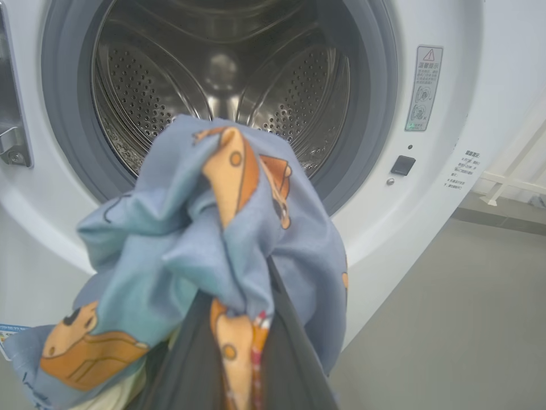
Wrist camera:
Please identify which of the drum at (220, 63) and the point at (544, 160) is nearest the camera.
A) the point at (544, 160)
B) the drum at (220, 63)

B

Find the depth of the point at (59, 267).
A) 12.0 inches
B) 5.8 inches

A

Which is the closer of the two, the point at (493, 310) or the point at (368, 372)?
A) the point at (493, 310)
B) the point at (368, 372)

B

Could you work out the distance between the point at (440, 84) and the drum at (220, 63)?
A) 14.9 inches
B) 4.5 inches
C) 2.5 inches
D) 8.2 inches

A

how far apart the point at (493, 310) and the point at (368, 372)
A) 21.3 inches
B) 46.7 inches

A

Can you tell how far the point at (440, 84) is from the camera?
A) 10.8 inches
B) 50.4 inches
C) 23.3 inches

A

